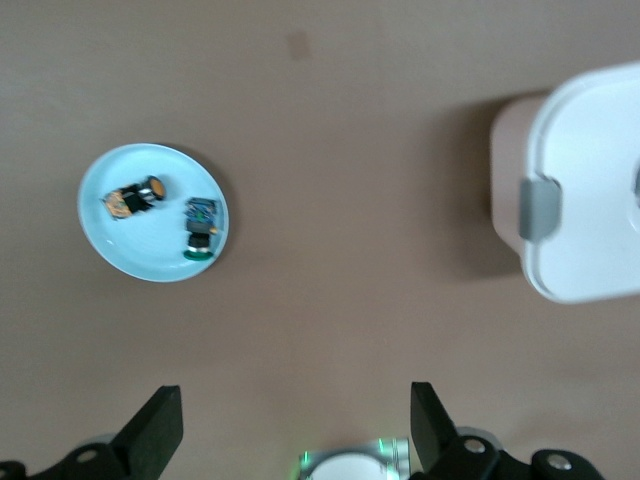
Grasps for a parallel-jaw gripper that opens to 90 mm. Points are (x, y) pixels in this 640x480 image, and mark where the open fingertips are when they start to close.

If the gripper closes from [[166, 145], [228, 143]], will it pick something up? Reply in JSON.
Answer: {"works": false, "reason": "finger_hits_object"}

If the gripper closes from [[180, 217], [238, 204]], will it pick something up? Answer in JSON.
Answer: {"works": true}

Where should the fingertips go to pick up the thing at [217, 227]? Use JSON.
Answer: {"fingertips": [[182, 242], [209, 272]]}

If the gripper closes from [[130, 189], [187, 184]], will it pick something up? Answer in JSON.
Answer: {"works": false, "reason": "finger_hits_object"}

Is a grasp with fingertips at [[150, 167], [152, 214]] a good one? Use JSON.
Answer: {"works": true}

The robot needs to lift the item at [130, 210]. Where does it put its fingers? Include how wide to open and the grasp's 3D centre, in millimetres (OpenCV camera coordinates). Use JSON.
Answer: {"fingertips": [[127, 176], [149, 216]], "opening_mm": 57, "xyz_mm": [-239, -62, 501]}

